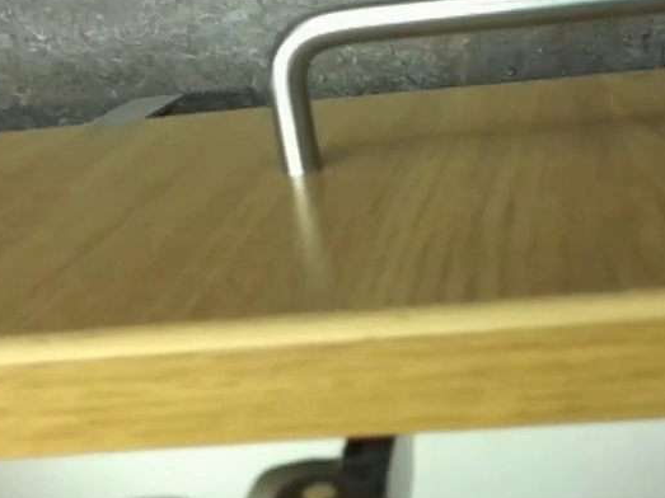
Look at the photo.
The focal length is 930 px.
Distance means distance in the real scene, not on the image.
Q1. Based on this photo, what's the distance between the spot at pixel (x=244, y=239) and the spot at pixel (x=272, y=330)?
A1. About 0.038 metres

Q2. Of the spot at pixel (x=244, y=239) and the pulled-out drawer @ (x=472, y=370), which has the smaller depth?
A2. The pulled-out drawer @ (x=472, y=370)

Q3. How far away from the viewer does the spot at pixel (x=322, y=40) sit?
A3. About 0.187 metres

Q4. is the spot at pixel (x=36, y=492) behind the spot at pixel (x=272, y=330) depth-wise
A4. Yes

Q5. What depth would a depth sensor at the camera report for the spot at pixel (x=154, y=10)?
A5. About 0.986 metres

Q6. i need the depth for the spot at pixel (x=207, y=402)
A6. About 0.130 metres

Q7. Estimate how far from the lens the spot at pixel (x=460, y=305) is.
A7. About 0.122 metres

